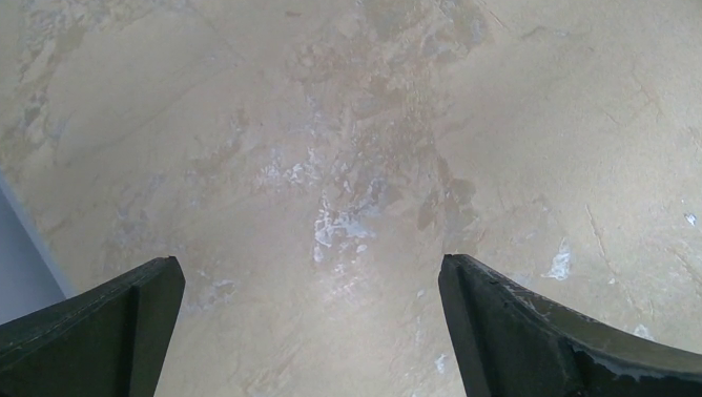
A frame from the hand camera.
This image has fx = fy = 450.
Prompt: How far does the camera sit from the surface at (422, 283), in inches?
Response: About 12.8 inches from the camera.

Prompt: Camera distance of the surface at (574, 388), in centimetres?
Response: 7.6 centimetres from the camera.

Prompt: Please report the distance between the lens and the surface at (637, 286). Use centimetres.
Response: About 30.5 centimetres from the camera.

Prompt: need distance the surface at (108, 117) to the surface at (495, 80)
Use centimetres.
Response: Roughly 30.4 centimetres.

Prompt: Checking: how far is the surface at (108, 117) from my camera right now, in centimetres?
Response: 36.2 centimetres, roughly.

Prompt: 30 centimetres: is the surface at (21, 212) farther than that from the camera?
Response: yes

